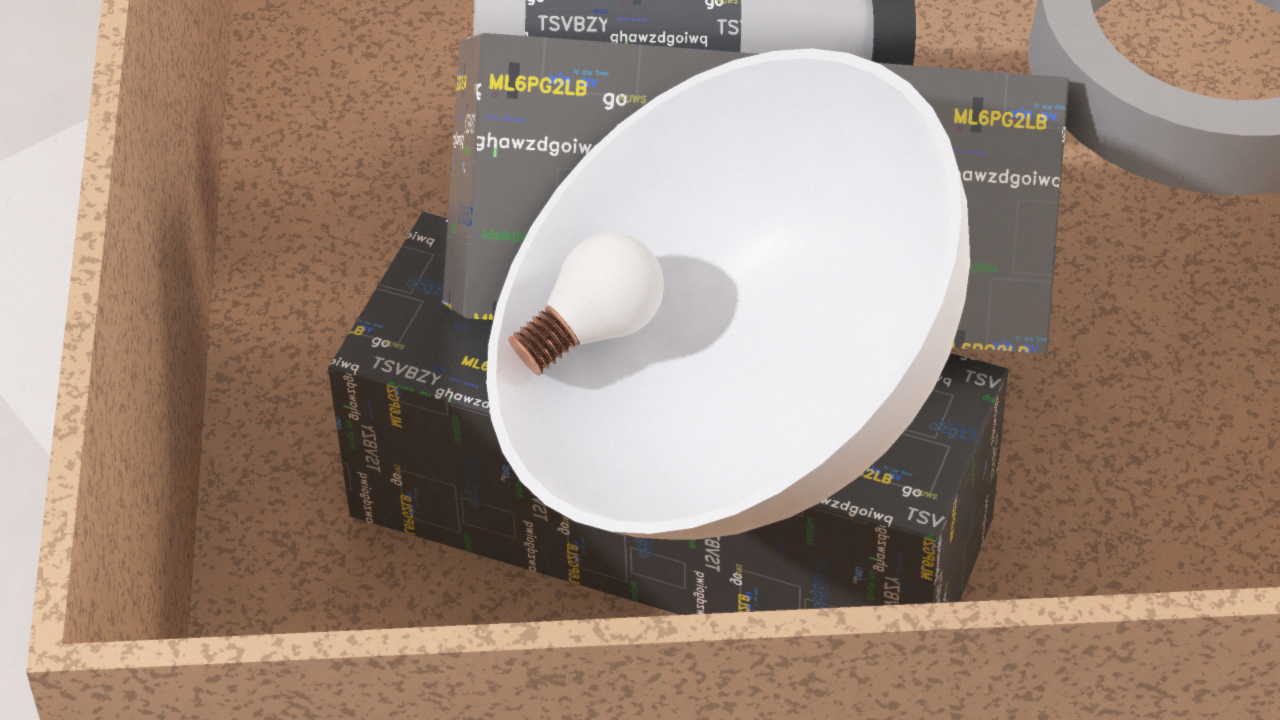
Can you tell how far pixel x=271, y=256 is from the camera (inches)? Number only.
39.8
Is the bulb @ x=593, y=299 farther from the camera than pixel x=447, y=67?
no
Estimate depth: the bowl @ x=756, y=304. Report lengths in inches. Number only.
32.9
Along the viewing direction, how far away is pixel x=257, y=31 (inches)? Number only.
42.7
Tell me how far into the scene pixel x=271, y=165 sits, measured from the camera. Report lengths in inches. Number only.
40.9
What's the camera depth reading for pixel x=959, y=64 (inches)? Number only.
42.0
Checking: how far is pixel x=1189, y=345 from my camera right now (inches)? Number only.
38.4
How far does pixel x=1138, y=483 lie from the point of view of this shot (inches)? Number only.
36.9
